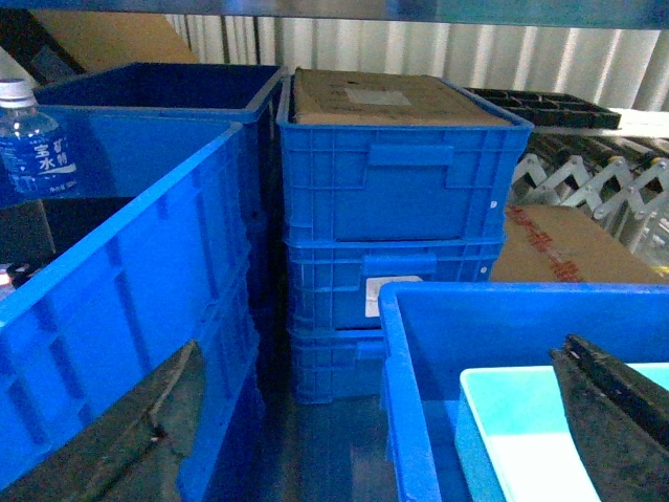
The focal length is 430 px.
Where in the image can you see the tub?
(514, 418)

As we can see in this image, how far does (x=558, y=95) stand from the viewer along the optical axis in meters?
1.329

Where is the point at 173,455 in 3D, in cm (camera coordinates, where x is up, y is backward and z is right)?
(-4.1, -8.4, -3.2)

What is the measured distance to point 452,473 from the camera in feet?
1.453

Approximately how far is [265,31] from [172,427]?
154.9cm

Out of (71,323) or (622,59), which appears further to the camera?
(622,59)

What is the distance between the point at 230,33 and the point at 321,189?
1103mm

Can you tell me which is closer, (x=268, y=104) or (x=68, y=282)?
(x=68, y=282)

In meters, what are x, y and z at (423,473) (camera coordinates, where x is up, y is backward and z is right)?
(-0.138, -0.258, 0.055)

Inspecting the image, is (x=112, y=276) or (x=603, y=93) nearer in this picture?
(x=112, y=276)

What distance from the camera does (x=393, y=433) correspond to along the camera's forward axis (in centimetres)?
29.4

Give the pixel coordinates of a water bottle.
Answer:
(37, 135)

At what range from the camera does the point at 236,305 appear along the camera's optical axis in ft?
1.738

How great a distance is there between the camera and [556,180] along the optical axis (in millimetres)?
1063

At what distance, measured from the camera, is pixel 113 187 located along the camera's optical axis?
55.4 centimetres

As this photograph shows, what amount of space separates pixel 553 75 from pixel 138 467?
5.861ft

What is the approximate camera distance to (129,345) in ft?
0.938

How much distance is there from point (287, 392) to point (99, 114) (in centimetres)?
52.0

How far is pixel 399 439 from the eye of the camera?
281 mm
